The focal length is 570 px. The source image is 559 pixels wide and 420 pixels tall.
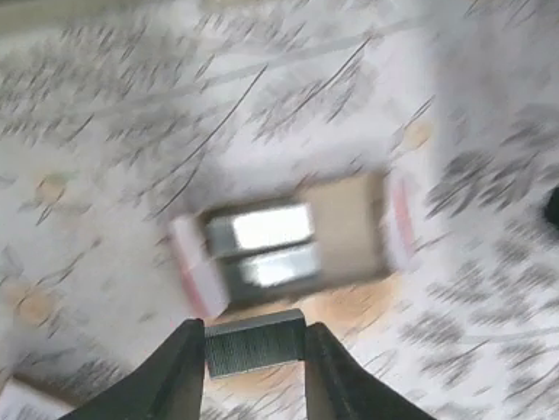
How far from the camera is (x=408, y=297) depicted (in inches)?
8.52

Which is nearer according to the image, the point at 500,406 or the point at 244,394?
the point at 244,394

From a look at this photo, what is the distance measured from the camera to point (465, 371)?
222mm

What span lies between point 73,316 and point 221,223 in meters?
0.061

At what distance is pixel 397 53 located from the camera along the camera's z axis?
212 mm

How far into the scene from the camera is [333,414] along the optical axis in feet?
0.280

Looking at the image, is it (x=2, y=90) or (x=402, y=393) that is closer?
(x=2, y=90)

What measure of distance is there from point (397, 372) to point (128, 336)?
10.3cm

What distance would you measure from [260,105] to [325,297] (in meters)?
0.074

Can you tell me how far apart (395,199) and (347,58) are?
0.176 ft

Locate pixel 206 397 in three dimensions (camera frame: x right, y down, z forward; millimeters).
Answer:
(-27, 69, 203)

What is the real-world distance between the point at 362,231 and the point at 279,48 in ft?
0.235

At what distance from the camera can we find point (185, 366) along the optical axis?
111 mm

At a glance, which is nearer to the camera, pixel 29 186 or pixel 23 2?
pixel 23 2

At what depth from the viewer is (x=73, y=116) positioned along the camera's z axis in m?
0.191

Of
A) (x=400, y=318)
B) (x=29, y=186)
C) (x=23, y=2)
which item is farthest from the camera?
(x=400, y=318)

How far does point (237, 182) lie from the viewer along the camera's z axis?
0.202 metres

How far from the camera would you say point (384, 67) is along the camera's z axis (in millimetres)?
211

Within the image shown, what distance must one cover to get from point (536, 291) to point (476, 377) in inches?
1.66

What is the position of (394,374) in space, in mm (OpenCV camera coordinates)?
(45, 64, 216)

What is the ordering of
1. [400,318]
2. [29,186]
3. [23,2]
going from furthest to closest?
[400,318] > [29,186] > [23,2]

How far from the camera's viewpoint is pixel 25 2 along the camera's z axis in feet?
0.553

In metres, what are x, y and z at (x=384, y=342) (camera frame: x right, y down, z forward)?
(0.040, 0.051, 0.215)
